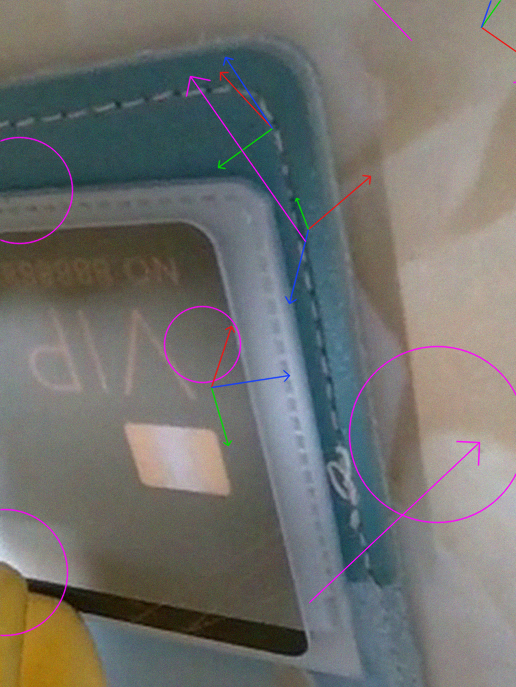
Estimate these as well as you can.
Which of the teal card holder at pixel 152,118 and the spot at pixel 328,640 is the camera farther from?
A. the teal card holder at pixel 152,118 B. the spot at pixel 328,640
B.
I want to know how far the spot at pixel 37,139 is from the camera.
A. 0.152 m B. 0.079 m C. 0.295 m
B.
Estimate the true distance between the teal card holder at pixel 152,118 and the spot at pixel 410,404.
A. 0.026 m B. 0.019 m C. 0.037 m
C.
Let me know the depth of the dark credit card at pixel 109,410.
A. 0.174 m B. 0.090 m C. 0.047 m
B.
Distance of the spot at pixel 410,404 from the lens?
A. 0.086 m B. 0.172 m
A.
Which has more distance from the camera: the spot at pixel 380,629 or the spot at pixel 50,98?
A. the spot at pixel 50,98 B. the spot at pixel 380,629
B.
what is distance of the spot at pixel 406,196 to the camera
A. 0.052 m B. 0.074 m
B.
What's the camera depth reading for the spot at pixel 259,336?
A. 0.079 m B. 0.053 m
A.
